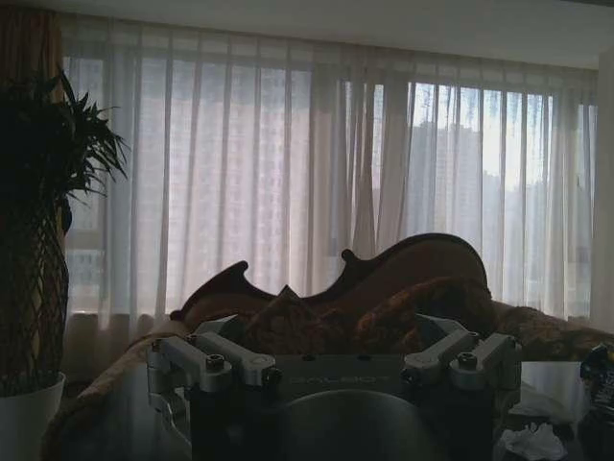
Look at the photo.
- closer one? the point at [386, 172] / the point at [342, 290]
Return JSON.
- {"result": "point at [342, 290]"}
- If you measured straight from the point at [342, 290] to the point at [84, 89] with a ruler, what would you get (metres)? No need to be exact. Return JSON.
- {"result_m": 2.1}
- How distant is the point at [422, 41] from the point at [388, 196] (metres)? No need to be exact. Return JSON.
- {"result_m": 1.0}
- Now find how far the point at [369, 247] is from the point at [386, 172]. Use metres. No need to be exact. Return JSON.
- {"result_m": 0.6}
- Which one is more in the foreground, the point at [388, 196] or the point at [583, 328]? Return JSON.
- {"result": "point at [583, 328]"}
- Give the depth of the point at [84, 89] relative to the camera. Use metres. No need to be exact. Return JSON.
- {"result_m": 2.4}
